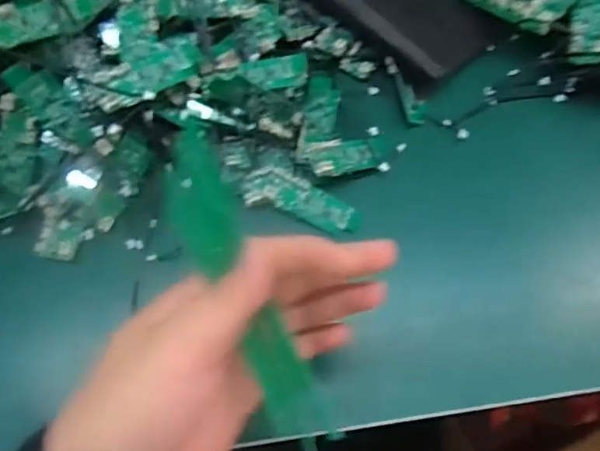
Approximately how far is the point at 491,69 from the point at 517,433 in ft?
1.494

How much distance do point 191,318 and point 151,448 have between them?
5.3 cm

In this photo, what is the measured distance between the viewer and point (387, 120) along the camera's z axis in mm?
398

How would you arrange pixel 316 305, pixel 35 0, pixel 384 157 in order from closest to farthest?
pixel 316 305 → pixel 35 0 → pixel 384 157

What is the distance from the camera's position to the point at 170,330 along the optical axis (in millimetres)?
214

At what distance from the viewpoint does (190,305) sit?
221 millimetres

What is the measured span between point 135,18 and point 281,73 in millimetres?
99

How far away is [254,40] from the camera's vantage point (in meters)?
0.371

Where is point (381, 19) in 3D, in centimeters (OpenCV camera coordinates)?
(6.1, -15.4, 40.4)

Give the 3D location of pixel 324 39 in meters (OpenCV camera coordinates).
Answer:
(0.019, -0.141, 0.410)

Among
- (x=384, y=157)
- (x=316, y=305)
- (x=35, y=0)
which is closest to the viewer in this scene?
(x=316, y=305)

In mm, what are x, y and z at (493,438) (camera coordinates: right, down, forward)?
(234, 257, 652)

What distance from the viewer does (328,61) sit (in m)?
0.419

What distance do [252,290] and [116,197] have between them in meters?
0.174

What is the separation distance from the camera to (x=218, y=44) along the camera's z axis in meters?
0.364

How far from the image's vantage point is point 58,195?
33.8cm

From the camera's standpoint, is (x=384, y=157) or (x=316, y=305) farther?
(x=384, y=157)

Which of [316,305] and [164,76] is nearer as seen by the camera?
[316,305]

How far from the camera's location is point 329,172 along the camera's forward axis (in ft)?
1.173

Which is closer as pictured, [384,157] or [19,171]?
[19,171]

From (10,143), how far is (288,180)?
0.177 metres

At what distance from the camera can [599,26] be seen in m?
0.403

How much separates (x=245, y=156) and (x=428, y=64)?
5.90 inches
